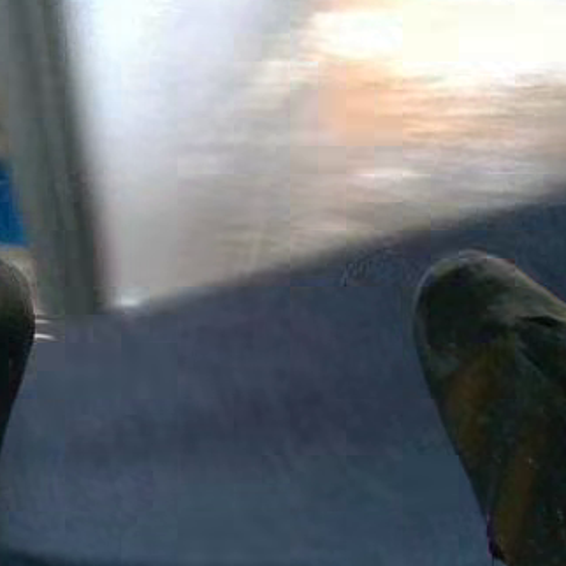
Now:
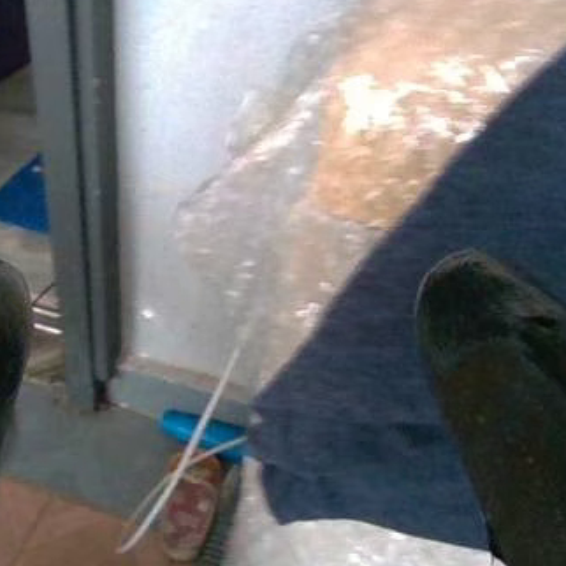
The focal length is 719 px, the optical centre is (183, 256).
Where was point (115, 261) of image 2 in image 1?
[88, 259]
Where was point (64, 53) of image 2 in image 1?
[19, 59]
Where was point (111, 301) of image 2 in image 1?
[89, 299]
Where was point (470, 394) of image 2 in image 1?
on the gripper
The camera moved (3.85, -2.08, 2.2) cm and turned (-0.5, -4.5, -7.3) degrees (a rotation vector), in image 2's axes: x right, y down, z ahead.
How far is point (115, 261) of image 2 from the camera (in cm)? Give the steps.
Same point in image 1: (88, 259)
Lens distortion: small
With the camera's turn undone = (88, 259) rotated by (0.5, 4.5, 7.3) degrees = (146, 244)
Shift in x = 146 - 115 = 31 px
Pixels from centre = 146 - 183 = -37 px
Depth = (focal length * move right - pixels from centre * move ahead) / shift = (719 * 3.85 - (-37) * 2.2) / 31 = (2768.15 - (-81.4)) / 31 = 2849.55 / 31 = 91.9 cm
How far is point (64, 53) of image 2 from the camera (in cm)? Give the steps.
Same point in image 1: (19, 59)
Lens distortion: small
With the camera's turn undone = (19, 59) rotated by (0.5, 4.5, 7.3) degrees = (103, 39)
Shift in x = 103 - 64 = 39 px
Pixels from centre = 103 - 183 = -80 px
Depth = (focal length * move right - pixels from centre * move ahead) / shift = (719 * 3.85 - (-80) * 2.2) / 39 = (2768.15 - (-176)) / 39 = 2944.15 / 39 = 75.5 cm
